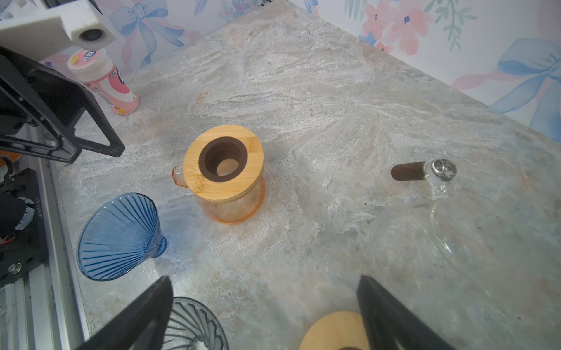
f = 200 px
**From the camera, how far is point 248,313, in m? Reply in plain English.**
The camera is separated from point 248,313 by 0.248 m.

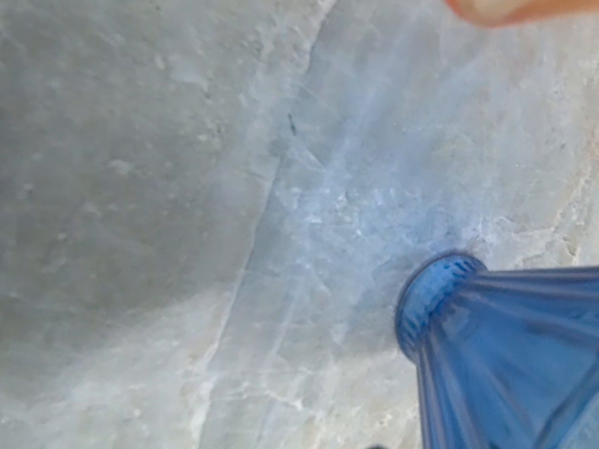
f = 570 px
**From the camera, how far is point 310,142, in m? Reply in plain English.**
The camera is separated from point 310,142 by 0.124 m.

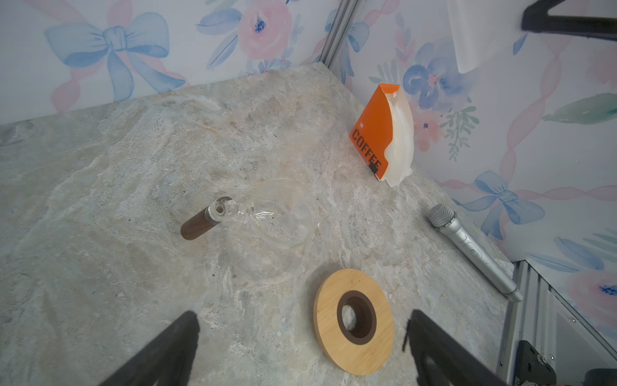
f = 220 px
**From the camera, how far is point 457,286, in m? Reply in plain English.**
The camera is separated from point 457,286 by 0.419 m.

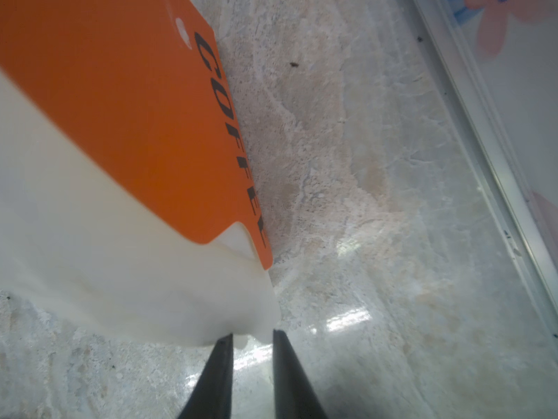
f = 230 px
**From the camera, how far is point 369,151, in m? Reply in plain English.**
The camera is separated from point 369,151 by 0.137 m.

